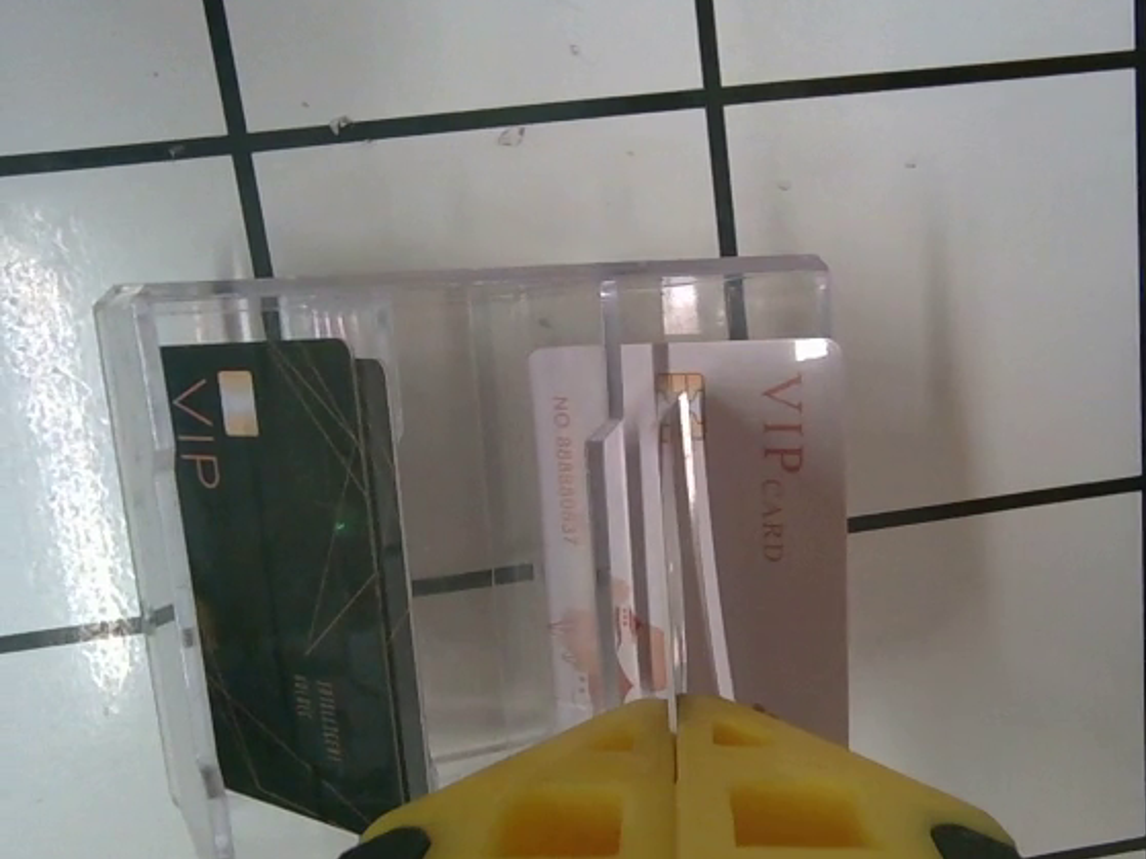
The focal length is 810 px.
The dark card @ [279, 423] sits 135 millimetres from the camera.
